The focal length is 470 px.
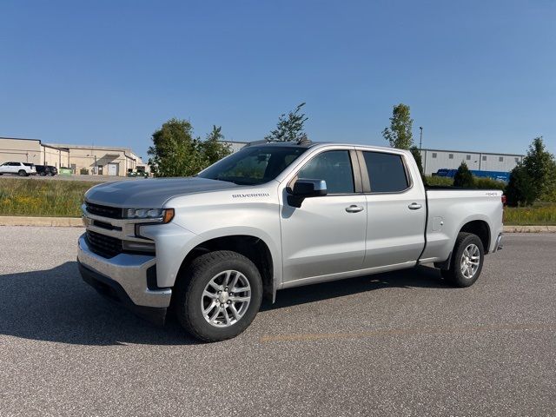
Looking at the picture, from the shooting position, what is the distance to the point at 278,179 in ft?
15.4

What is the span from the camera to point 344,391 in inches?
135

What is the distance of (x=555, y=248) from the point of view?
10.7 m

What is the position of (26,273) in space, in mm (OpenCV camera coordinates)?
(-3391, 873, 6391)

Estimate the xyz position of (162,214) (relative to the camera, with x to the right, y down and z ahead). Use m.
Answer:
(-0.95, 0.05, 3.90)

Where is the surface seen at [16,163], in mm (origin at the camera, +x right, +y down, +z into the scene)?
(-32018, -5469, 57938)

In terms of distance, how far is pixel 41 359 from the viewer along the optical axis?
12.3 feet

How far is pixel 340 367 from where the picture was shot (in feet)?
12.6

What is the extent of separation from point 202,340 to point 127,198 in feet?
4.63

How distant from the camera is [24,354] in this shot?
383cm

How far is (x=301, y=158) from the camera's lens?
4910 mm

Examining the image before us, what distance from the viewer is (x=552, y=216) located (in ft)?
55.7

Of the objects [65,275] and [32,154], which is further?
[32,154]

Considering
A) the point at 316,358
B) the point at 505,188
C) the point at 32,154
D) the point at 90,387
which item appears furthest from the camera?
the point at 32,154

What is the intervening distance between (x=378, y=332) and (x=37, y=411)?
3022mm

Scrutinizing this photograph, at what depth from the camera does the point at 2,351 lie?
386 cm

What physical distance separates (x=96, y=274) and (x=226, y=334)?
127 centimetres

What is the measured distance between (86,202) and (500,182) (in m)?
36.7

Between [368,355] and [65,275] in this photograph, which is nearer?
[368,355]

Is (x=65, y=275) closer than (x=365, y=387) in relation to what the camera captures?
No

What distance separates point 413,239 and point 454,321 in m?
1.13

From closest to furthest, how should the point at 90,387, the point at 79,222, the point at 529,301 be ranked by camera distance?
the point at 90,387 < the point at 529,301 < the point at 79,222

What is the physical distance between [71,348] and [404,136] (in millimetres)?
34703
